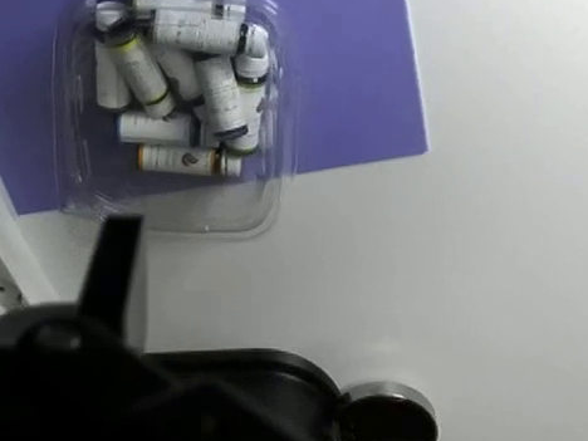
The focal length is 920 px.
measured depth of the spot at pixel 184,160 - 67 cm.
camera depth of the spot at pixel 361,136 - 69 cm.
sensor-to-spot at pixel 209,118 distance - 64 cm.
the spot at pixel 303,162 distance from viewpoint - 70 cm.
